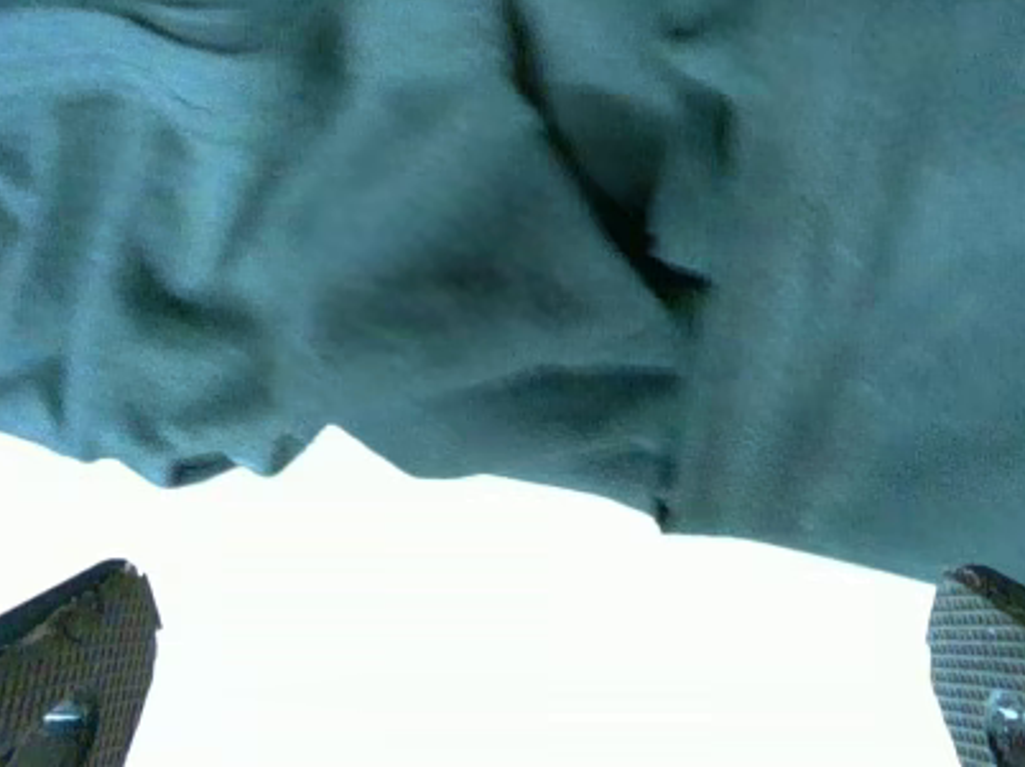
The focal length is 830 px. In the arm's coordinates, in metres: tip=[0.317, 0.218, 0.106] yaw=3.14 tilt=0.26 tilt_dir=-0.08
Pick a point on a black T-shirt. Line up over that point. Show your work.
Black T-shirt: at (761, 192)
Where the gripper would land: (667, 270)
Gap right in the image ≈ 0.019 m
Gap up in the image ≈ 0.020 m
Image right, in the arm's axes = (cos(yaw), sin(yaw)) = (cos(3.14), sin(3.14)) = (-1.000, 0.002)
Image up, in the arm's axes = (-sin(yaw), cos(yaw)) = (-0.002, -1.000)
Move = gap right · image right + gap up · image up = 0.019 · (-1.000, 0.002) + 0.020 · (-0.002, -1.000) = (-0.019, -0.020) m
Target = tip + move = (0.317, 0.218) + (-0.019, -0.020) = (0.298, 0.198) m
Distance to move = √((-0.019)² + (-0.020)²) = 0.028 m
Lined up before the move (within 0.02 m)? 0.028 ≥ 0.02, so no
